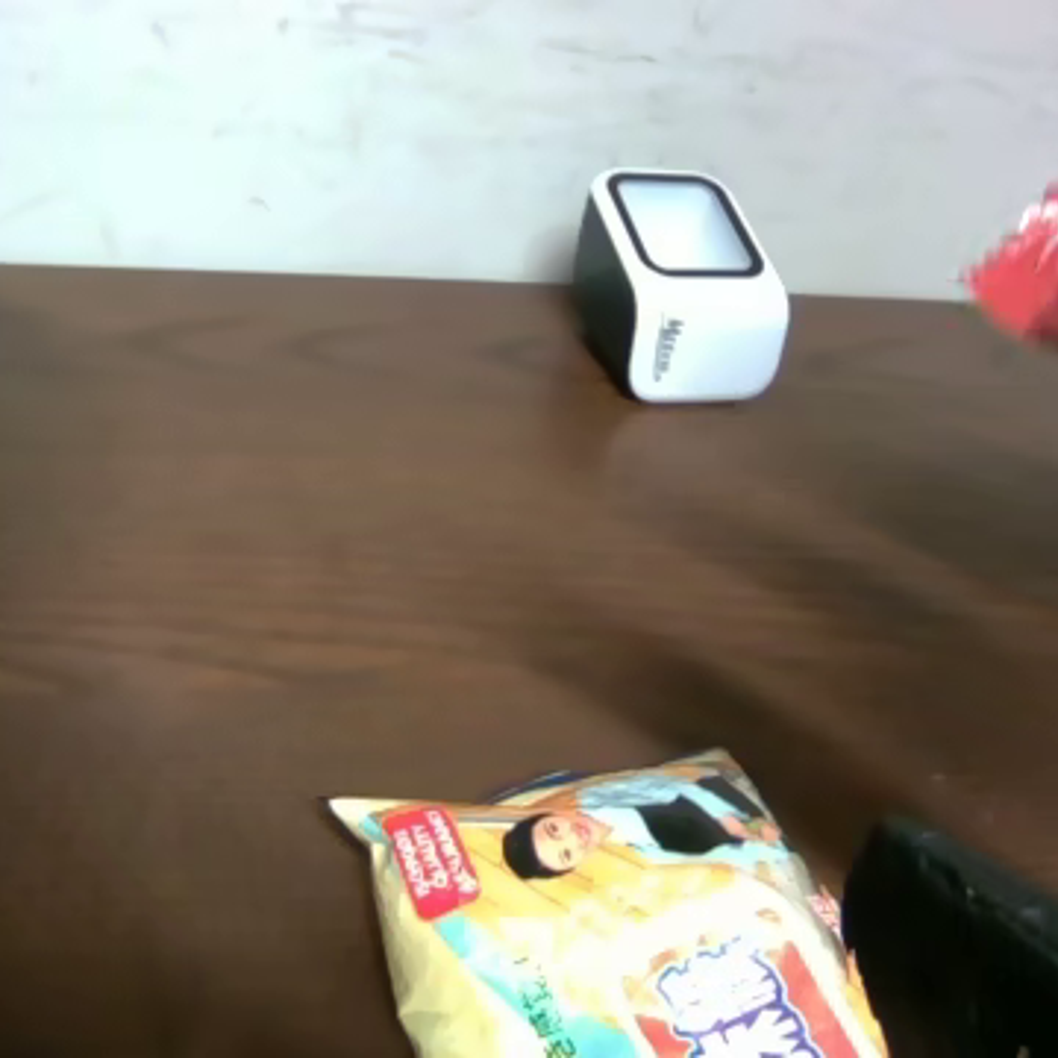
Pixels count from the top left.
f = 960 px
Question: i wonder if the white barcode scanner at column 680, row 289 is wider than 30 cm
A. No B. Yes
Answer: A.

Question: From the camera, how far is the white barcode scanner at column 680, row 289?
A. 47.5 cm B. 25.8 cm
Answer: A.

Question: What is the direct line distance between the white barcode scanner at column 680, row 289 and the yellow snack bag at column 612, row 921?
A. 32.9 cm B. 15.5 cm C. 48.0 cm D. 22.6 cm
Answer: A.

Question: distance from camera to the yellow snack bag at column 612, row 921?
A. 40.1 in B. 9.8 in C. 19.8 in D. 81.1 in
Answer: B.

